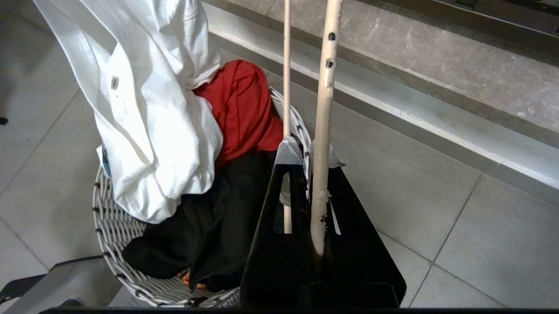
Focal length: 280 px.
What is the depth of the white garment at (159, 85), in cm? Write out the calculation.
Physical size ≈ 16.8 cm
Edge pixels: (94, 112), (219, 61)
Apparent size = √((219 − 94)² + (112 − 61)²) = 135 px
Distance = focal length × physical size / apparent size = 280 × 16.8 / 135 = 34.8 cm
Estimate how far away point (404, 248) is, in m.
0.636
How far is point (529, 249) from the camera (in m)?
0.574
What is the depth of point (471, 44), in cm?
42.8
